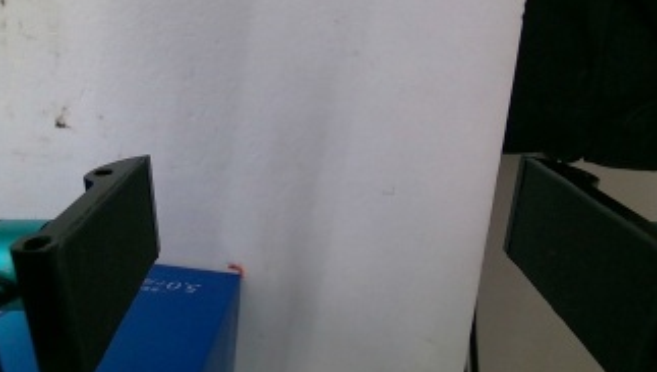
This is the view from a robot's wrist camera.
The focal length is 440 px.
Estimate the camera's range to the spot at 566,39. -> approximately 0.350 m
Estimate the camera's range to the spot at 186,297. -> approximately 0.224 m
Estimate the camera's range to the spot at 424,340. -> approximately 0.272 m
